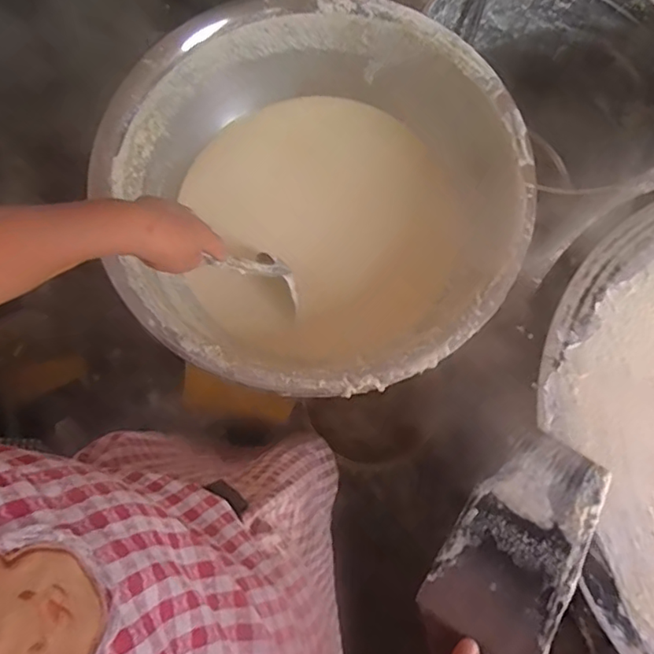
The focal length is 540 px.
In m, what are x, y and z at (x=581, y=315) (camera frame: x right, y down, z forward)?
(0.285, -0.014, 0.597)

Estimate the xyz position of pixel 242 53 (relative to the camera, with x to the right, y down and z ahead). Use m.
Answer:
(-0.124, -0.402, 0.762)

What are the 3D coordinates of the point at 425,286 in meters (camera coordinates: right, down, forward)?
(0.140, -0.059, 0.758)

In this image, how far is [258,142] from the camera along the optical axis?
839 millimetres

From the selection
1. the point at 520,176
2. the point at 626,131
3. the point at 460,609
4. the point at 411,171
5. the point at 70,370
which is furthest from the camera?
the point at 626,131

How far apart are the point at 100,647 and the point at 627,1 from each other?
1.26m

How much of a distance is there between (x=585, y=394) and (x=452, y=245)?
275mm

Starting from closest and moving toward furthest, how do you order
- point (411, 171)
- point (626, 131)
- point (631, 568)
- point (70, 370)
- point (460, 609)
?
1. point (460, 609)
2. point (631, 568)
3. point (411, 171)
4. point (70, 370)
5. point (626, 131)

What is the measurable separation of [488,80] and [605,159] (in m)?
0.64

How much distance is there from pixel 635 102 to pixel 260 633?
1.25 metres

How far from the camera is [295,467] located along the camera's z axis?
576 mm

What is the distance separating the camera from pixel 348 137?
2.787 feet

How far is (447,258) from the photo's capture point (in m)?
0.75

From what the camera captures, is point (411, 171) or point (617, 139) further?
point (617, 139)

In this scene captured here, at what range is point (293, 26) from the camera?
29.18 inches

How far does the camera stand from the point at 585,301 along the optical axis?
1.973 ft

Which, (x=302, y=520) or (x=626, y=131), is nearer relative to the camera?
(x=302, y=520)

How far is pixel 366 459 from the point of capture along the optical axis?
107.5 centimetres

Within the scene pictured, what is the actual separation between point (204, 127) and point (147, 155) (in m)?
0.10

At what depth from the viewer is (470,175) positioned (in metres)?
0.74

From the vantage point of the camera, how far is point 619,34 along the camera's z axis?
104.1cm

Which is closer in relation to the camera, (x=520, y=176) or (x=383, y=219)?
(x=520, y=176)

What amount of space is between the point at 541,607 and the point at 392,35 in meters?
0.71
